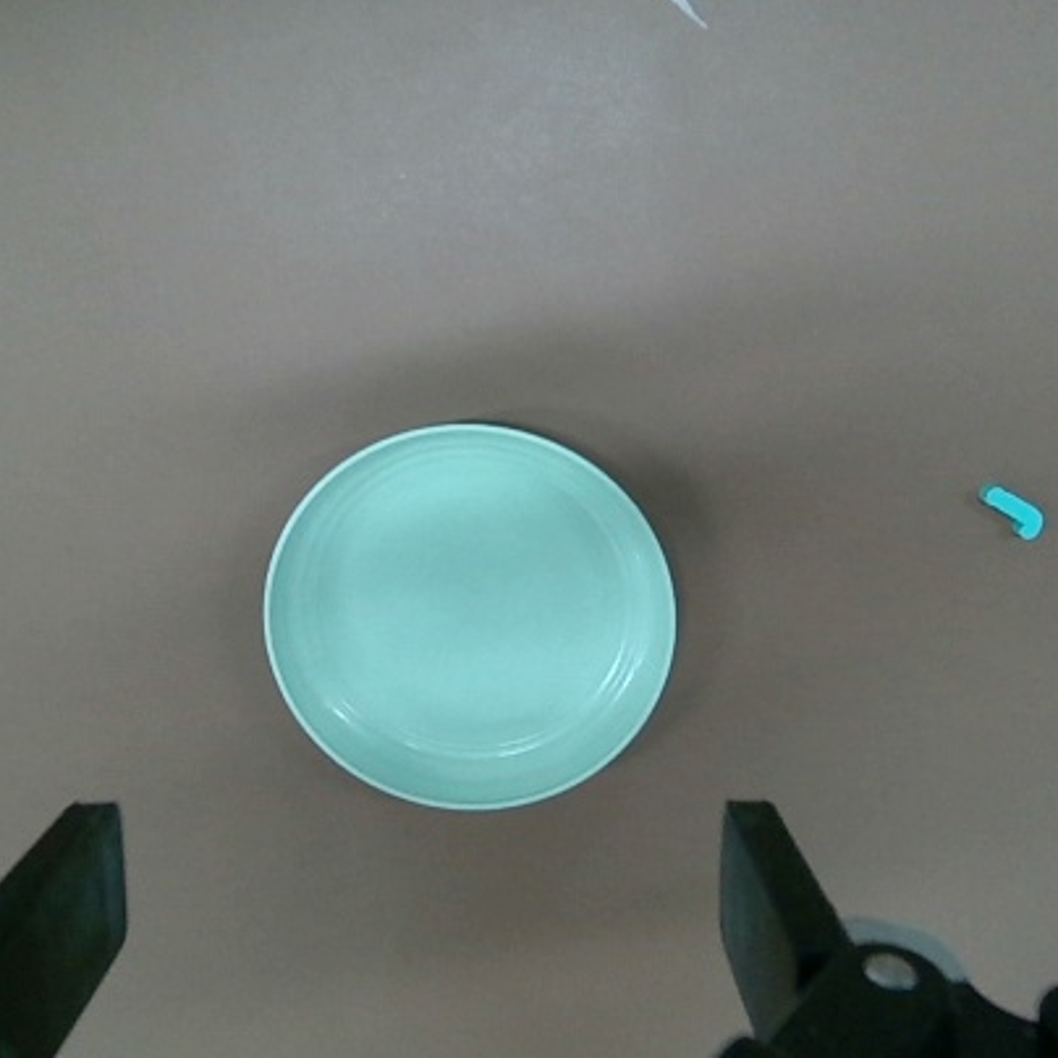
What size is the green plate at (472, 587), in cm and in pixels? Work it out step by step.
Real size ≈ 19.5 cm
Edges: (265, 616), (674, 616)
Apparent size = 674 - 265 = 409 px
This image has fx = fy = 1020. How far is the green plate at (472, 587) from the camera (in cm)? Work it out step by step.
Depth = focal length · real size / apparent size = 1020 · 19.5 / 409 = 48.6 cm
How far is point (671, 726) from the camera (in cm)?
51.8
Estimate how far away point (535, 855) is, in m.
0.535
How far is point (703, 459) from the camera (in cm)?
49.1
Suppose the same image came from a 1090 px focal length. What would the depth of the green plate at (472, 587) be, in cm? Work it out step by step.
Depth = focal length · real size / apparent size = 1090 · 19.5 / 409 = 52.0 cm
